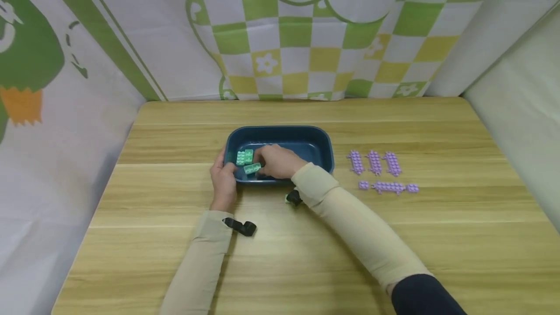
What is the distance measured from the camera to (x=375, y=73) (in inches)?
22.92

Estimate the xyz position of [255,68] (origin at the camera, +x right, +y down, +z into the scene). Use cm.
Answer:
(-5.3, -25.2, 53.8)

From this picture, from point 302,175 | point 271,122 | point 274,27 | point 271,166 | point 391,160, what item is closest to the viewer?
point 302,175

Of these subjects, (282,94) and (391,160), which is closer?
(391,160)

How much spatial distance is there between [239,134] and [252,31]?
9.93 inches

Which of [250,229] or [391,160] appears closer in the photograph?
[250,229]

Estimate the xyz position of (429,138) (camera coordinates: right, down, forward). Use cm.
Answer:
(41.7, -5.7, 57.6)

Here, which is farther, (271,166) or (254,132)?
(254,132)

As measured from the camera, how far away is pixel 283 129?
51.3 cm

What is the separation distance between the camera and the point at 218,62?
21.03 inches

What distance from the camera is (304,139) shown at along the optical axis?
526 mm

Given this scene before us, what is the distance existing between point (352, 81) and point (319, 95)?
10.3 centimetres

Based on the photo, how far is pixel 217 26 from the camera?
44.7 centimetres

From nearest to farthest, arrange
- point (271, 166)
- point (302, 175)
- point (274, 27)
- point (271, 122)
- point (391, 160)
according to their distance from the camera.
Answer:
point (302, 175), point (271, 166), point (274, 27), point (391, 160), point (271, 122)

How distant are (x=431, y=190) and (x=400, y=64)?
357 mm

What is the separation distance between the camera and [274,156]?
41.9 centimetres

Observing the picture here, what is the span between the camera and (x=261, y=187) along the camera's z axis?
20.06 inches

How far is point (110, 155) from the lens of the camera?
1.789 ft

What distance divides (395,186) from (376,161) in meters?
0.077

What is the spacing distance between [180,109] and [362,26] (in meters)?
0.534

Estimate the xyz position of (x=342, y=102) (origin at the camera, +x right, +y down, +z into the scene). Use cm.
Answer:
(20.4, -18.6, 65.0)

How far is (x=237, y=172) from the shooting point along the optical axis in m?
0.514

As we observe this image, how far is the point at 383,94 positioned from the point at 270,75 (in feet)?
1.179
